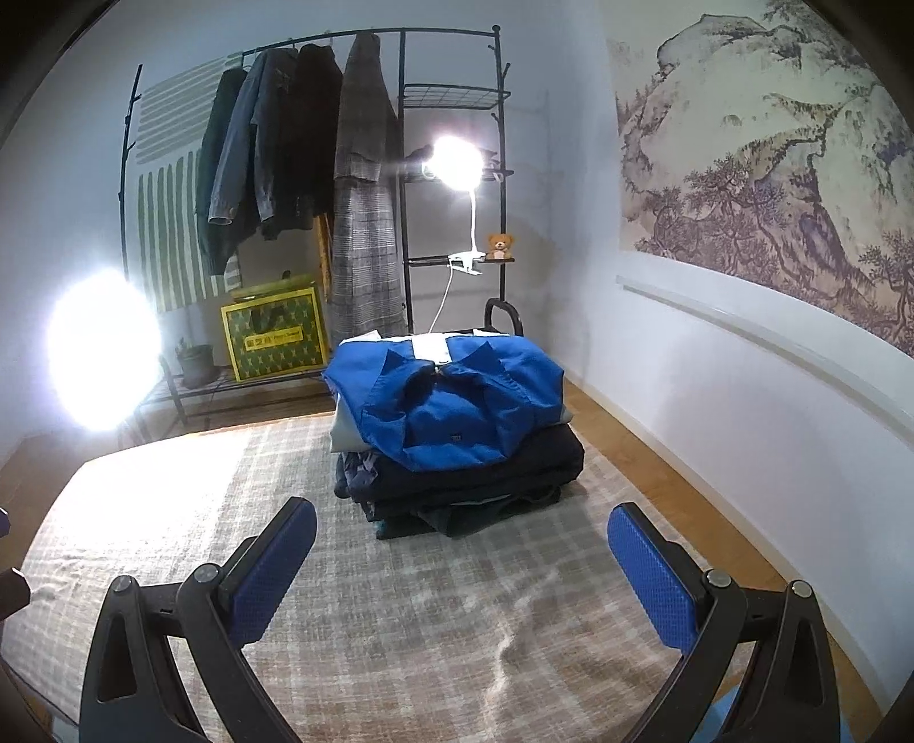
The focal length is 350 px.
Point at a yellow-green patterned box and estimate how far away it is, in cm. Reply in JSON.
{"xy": [274, 334], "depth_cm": 102.5}
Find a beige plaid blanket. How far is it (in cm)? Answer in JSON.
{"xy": [515, 630], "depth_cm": 27.8}
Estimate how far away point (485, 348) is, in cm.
49.9
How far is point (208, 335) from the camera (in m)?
1.076
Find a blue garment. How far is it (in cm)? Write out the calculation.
Pixel: (468, 411)
Opposite edges: (349, 408), (562, 396)
Size in the image = √((562 - 349)² + (408 - 396)²) = 213 px
Real size ≈ 26.2 cm
Distance = focal length · real size / size in the image = 350 · 26.2 / 213 = 43.1 cm
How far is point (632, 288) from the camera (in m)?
1.062
